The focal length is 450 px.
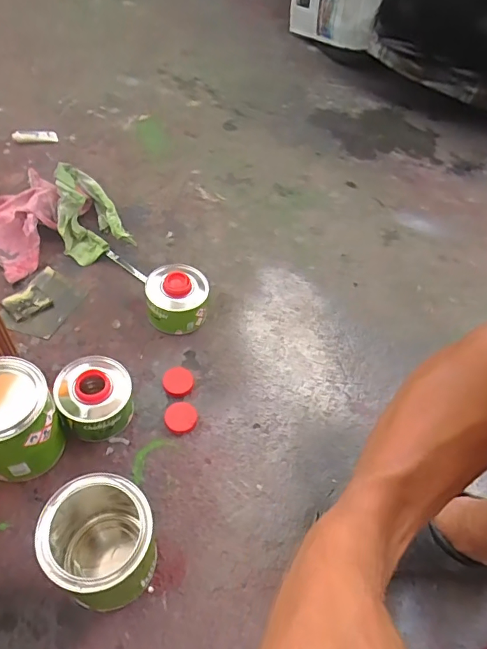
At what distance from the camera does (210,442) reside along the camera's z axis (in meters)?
0.628

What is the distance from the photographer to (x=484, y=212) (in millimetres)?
1065

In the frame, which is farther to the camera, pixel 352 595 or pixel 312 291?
pixel 312 291

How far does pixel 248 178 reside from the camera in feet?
3.429

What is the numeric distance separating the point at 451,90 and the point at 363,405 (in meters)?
1.004

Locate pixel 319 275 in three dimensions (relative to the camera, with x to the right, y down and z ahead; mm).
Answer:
(143, -93, 871)

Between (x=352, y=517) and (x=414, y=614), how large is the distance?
1.291 feet

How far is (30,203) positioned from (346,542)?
2.628ft

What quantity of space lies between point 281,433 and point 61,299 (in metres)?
0.429

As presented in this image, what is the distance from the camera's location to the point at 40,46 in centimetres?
136.2

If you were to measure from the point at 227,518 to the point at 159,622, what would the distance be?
139 mm

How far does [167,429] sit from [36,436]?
7.23 inches

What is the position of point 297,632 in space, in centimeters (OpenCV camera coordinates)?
(2.5, 14.6, 20.8)

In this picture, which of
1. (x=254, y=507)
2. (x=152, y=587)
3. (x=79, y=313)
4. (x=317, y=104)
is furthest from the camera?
(x=317, y=104)

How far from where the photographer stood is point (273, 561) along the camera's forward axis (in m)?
0.541

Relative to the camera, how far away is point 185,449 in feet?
2.027

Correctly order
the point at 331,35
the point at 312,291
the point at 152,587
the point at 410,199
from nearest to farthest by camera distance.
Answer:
the point at 152,587 → the point at 312,291 → the point at 410,199 → the point at 331,35

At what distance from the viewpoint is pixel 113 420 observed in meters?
0.588

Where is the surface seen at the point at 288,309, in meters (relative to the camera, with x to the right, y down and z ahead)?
(0.078, -0.025, 0.802)

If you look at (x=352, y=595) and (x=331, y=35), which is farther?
(x=331, y=35)

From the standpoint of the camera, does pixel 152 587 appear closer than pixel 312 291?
Yes

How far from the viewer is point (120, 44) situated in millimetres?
1335

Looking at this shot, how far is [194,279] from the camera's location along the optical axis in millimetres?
744
